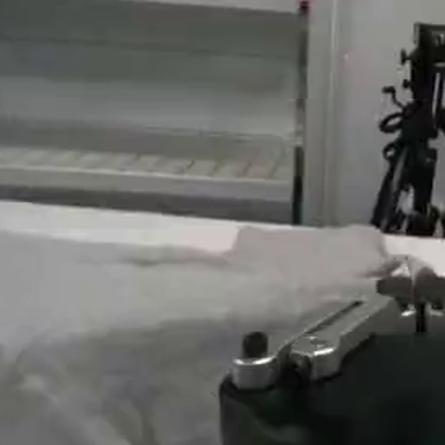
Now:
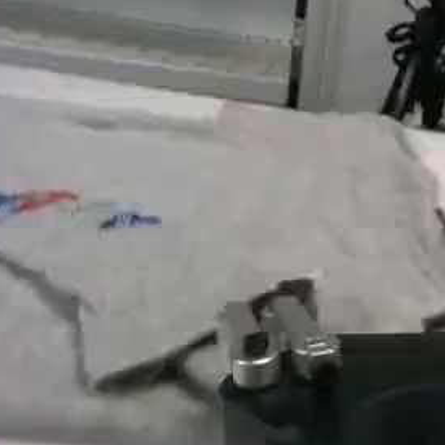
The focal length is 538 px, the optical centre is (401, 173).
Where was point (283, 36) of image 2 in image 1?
[287, 133]
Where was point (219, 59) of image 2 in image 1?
[231, 163]
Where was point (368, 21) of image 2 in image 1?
[363, 110]
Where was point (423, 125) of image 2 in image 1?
[413, 208]
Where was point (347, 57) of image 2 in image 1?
[346, 143]
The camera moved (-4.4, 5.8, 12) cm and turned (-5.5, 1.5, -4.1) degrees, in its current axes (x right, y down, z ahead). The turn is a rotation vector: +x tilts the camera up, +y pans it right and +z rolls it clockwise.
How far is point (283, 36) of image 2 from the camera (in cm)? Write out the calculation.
Same point in image 1: (287, 133)
Lens distortion: small
Corrected for the turn = (287, 133) rotated by (5.5, -1.5, 4.1) degrees = (276, 71)
Disparity in y = 71 - 36 = 35 px
Pixels from centre = 71 - 173 = -102 px
Depth = (focal length × move down - pixels from centre × move ahead) / disparity = (538 × 5.8 - (-102) × 12) / 35 = (3120.4 - (-1224)) / 35 = 4344.4 / 35 = 124.1 cm
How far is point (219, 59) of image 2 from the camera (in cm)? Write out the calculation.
Same point in image 1: (231, 163)
Lens distortion: small
Corrected for the turn = (231, 163) rotated by (5.5, -1.5, 4.1) degrees = (217, 98)
Disparity in y = 98 - 59 = 39 px
Pixels from centre = 98 - 173 = -75 px
Depth = (focal length × move down - pixels from centre × move ahead) / disparity = (538 × 5.8 - (-75) × 12) / 39 = (3120.4 - (-900)) / 39 = 4020.4 / 39 = 103.1 cm
